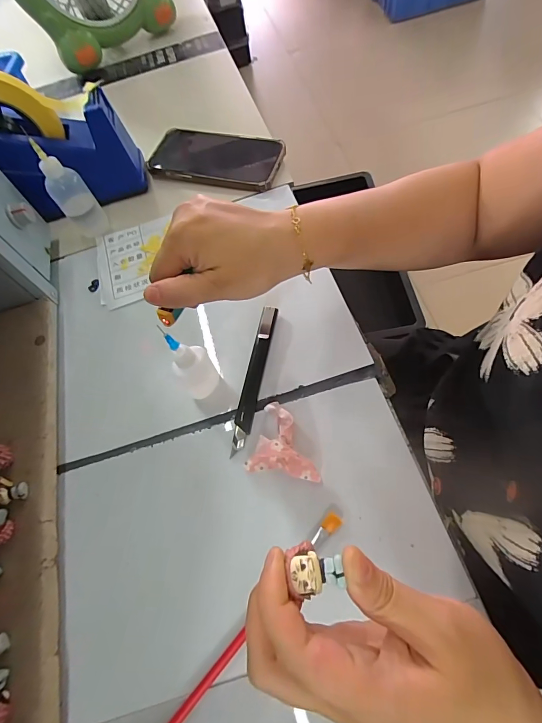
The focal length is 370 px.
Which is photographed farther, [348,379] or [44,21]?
[44,21]

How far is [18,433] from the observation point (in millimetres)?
322

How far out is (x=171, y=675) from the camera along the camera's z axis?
0.820ft

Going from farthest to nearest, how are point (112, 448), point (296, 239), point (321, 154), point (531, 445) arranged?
point (321, 154), point (112, 448), point (296, 239), point (531, 445)

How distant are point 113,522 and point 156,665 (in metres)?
0.10

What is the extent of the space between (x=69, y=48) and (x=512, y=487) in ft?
2.66

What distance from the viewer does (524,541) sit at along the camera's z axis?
0.678 feet

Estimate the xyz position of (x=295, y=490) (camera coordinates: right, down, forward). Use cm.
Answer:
(1.9, 10.2, 29.2)

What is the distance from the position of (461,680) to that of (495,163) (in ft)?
1.06

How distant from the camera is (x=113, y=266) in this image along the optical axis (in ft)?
1.37

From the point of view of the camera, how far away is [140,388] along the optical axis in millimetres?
342

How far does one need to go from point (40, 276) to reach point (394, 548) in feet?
1.35

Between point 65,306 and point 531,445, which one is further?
point 65,306

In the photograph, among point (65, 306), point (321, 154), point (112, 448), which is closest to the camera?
point (112, 448)

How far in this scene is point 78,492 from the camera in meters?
0.31

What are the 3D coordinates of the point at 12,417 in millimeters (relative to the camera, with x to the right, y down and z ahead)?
(-230, 50, 330)

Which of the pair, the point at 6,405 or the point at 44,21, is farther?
the point at 44,21

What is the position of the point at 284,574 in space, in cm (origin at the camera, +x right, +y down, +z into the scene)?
(0.6, 8.8, 15.4)

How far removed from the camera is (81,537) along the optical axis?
0.29 m

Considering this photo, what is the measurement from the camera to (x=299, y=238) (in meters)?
0.25

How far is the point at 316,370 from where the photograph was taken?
1.095 ft

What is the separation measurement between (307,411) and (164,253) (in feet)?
0.56

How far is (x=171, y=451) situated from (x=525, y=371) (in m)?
0.26
